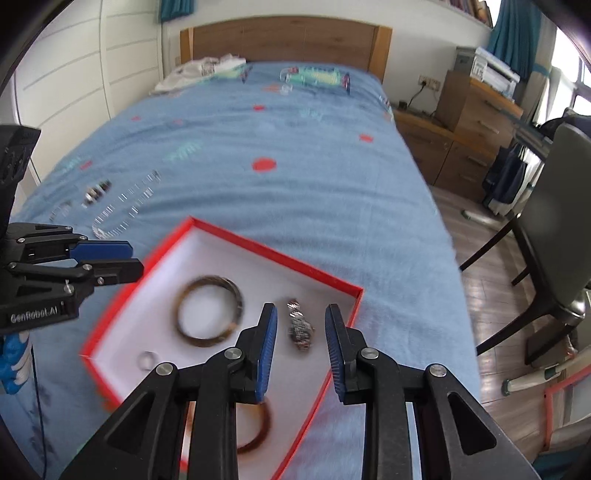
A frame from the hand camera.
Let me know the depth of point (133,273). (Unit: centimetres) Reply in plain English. I'd say 13 centimetres.
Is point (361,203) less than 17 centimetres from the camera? Nope
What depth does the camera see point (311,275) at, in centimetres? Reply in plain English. About 21 centimetres.
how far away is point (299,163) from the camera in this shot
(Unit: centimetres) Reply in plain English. Roughly 39 centimetres from the viewpoint.
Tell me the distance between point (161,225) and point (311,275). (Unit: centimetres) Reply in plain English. Looks like 22 centimetres.
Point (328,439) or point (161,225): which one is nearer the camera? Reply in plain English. The closer one is point (328,439).
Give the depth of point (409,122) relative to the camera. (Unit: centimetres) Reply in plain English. Roughly 108 centimetres.
